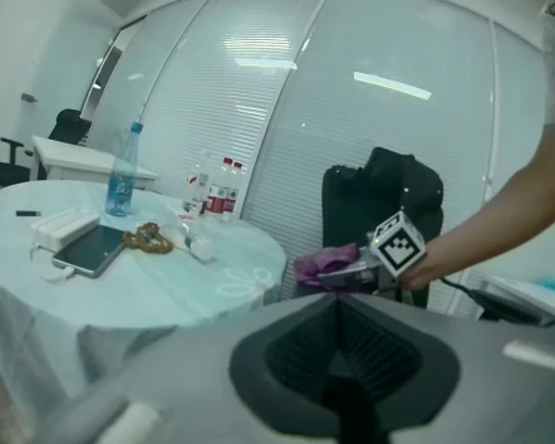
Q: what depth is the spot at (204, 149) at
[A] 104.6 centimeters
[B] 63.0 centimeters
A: A
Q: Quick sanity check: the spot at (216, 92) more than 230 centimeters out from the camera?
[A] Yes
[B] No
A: B
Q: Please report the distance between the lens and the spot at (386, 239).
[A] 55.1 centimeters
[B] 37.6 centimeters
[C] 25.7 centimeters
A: C
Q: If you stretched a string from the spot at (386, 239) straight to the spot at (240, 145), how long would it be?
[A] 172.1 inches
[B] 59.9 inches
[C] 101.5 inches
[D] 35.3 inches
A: D
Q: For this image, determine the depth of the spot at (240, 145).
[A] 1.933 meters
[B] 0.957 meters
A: B
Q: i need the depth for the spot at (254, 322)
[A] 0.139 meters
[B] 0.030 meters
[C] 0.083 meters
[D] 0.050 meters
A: C
